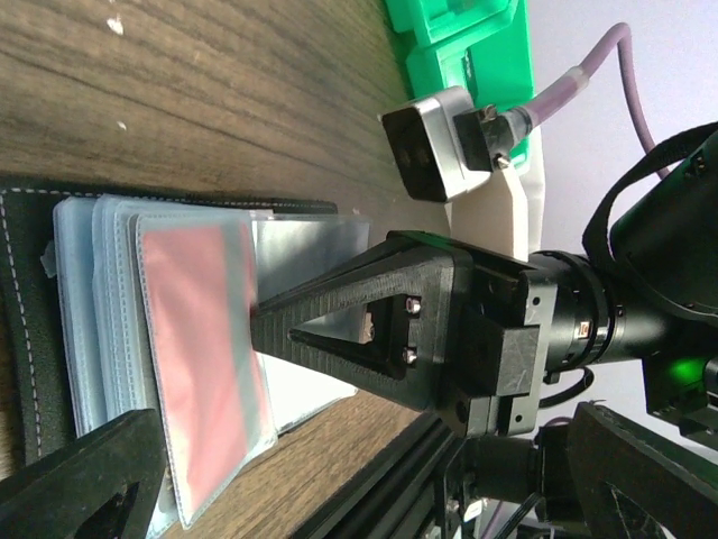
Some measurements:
Tell me if the fingertips are on the left or right side of the card holder at (28, 199) as seen in the image.

right

Does the white scuff at (116, 25) appear to the left of the jaws?

Yep.

Moving the white scuff at (116, 25) toward the card holder at (28, 199): up or down, as seen in the picture?

down

Would the fingertips undershoot the level of the white scuff at (116, 25) were the gripper moved 14 cm forward along its axis?

Nope.

